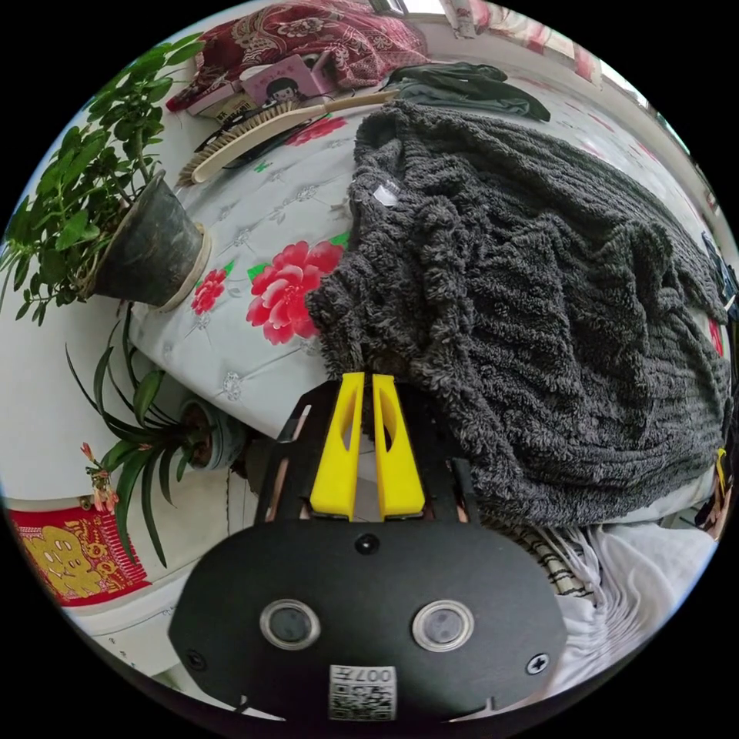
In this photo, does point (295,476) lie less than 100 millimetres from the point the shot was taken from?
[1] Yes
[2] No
1
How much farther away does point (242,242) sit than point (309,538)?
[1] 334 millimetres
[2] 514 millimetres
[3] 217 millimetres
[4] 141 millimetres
3
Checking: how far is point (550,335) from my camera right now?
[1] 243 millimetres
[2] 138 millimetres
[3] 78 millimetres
2
